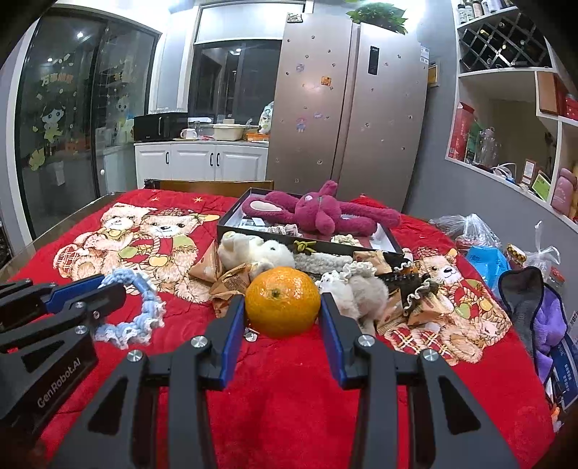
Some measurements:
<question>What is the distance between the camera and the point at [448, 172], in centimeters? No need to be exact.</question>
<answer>87</answer>
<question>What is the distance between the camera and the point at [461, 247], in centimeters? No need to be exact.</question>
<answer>45</answer>
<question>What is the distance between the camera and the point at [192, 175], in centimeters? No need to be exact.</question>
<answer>174</answer>
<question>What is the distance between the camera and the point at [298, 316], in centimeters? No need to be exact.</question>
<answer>10</answer>
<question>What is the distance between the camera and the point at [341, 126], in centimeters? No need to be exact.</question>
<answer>110</answer>
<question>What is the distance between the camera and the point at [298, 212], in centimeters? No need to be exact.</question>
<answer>42</answer>
